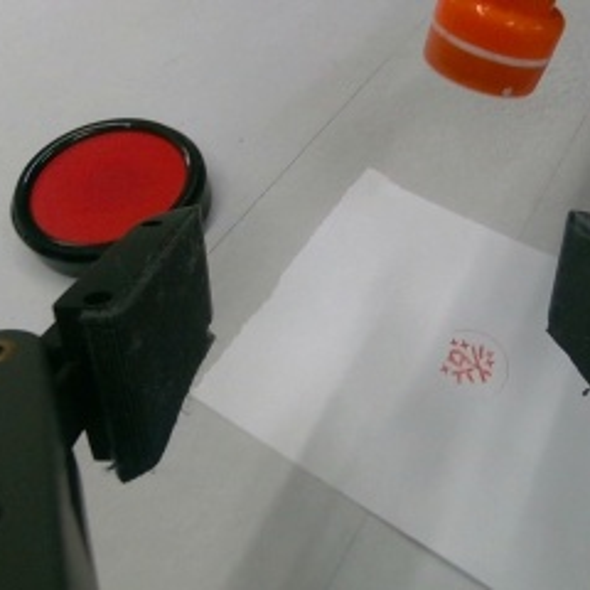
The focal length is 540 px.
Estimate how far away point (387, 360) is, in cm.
16.8
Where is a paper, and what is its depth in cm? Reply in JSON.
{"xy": [394, 374], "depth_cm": 16.6}
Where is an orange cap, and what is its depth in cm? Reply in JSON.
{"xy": [492, 38], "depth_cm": 10.2}
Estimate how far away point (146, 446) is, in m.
0.077
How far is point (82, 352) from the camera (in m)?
0.072
